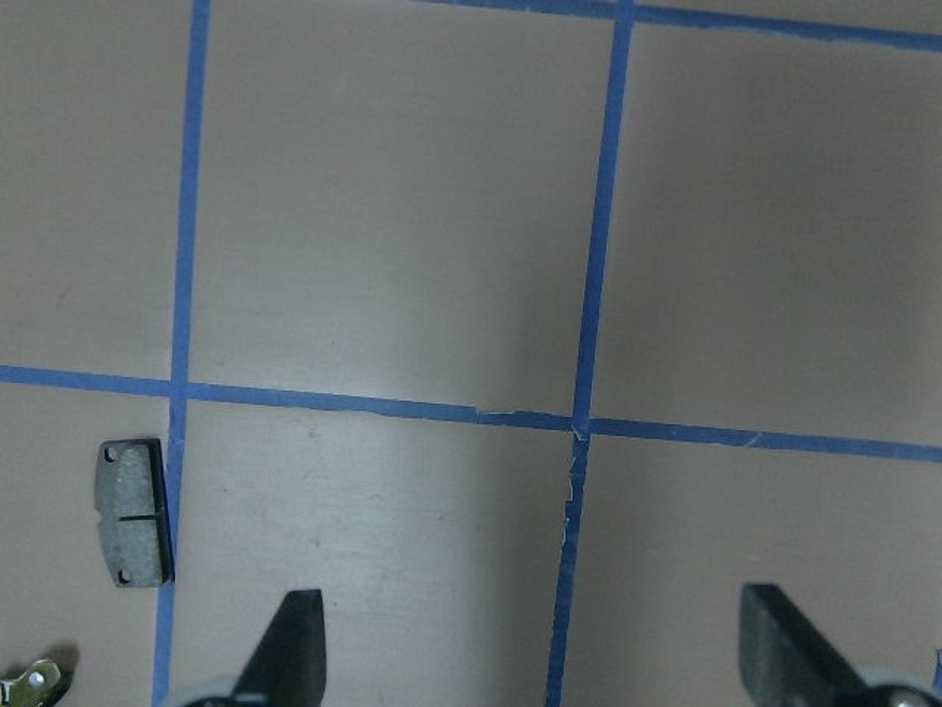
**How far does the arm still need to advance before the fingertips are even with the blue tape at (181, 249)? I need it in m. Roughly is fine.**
approx. 0.25 m

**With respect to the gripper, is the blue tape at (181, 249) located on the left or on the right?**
left

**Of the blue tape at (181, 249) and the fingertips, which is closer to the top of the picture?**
the blue tape at (181, 249)

